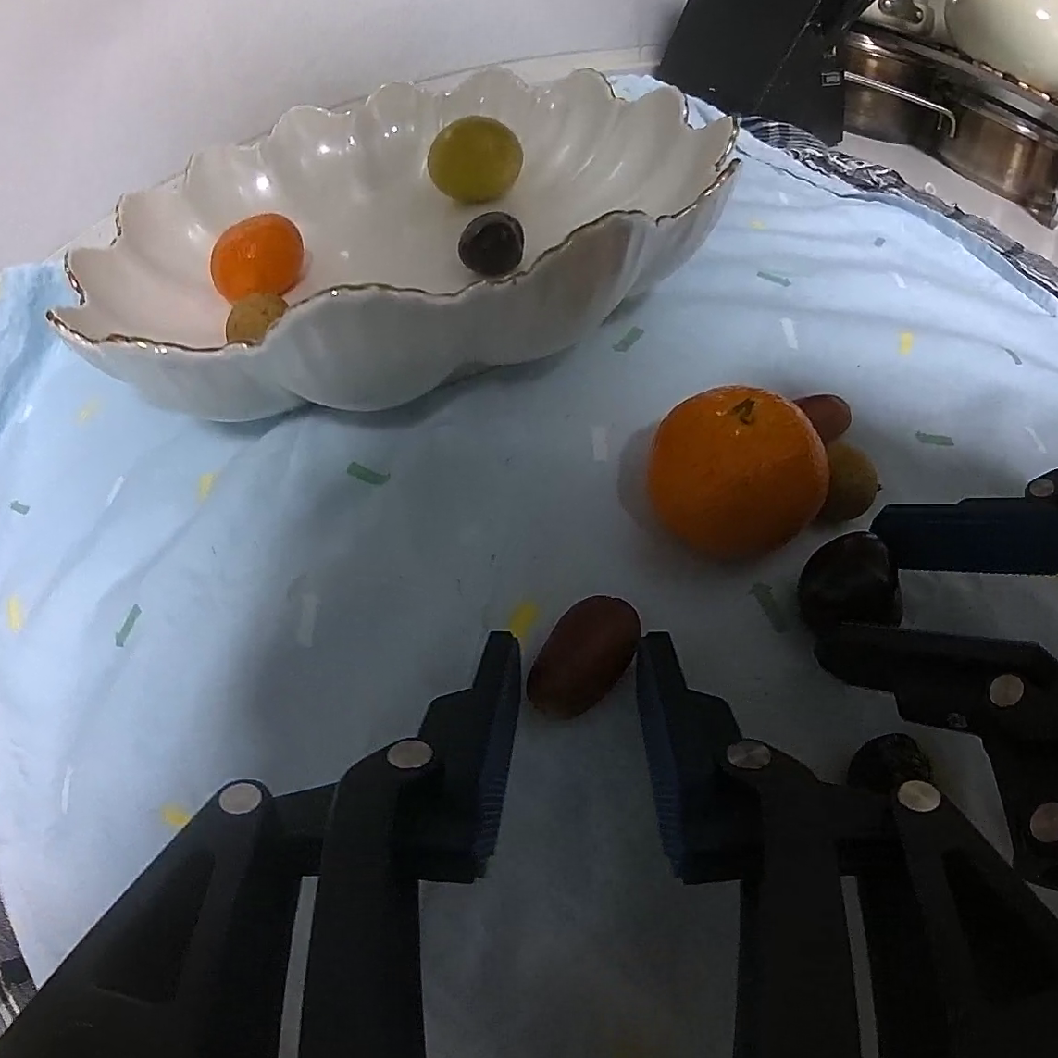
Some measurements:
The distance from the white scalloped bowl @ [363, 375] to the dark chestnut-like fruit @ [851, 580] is 0.125 metres.
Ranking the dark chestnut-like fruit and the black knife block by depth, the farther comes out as the black knife block.
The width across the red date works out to 0.018 metres.
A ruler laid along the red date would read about 0.031 metres.
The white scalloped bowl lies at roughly 0.128 metres from the camera.
